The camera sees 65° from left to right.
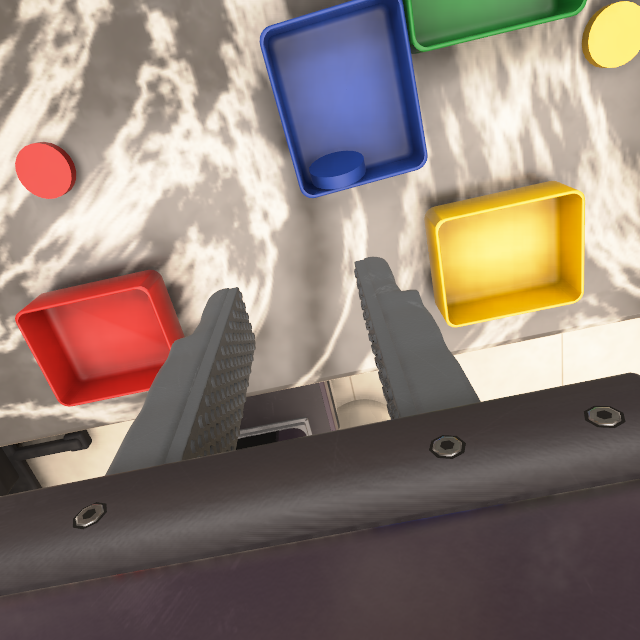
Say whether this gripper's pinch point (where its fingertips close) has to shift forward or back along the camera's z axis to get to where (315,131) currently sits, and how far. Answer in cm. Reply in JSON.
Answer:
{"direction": "forward", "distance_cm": 22.5}

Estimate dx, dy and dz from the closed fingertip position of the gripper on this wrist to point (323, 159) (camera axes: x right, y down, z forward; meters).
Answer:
(0.009, -0.124, 0.224)

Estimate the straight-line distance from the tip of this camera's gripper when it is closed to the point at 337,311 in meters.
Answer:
0.299

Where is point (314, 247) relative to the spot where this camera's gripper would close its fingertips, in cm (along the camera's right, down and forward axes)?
(0.1, -5.9, 27.0)

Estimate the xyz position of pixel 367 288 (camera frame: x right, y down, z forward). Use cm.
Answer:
(1.4, -1.0, 15.3)

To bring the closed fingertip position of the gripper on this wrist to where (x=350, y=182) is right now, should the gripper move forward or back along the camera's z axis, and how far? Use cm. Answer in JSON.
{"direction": "forward", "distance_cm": 20.2}

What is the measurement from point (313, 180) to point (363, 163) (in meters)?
0.041

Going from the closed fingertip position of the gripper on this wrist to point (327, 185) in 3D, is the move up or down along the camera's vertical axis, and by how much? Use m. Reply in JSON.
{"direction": "up", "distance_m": 0.097}

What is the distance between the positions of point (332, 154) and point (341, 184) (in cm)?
4.1

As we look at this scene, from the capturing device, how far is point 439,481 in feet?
0.205

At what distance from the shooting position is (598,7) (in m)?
0.382

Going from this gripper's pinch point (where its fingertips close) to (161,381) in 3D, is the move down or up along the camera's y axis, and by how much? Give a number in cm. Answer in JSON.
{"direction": "down", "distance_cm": 2.1}

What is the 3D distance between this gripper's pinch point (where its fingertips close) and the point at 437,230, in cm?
25.1

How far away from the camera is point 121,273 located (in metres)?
0.461

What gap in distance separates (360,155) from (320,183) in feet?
0.133

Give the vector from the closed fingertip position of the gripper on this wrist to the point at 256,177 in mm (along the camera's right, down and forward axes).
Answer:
(-48, -115, 242)

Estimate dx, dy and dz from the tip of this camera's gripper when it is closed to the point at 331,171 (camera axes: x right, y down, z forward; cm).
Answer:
(1.5, -10.8, 20.4)

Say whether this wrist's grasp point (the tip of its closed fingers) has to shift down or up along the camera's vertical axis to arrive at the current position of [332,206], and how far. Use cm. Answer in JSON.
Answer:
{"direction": "up", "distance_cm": 9.3}

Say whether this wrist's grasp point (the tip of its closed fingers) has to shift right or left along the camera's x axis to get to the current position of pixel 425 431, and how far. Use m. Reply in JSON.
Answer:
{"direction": "right", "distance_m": 0.021}

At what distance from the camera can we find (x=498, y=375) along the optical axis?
4.783ft
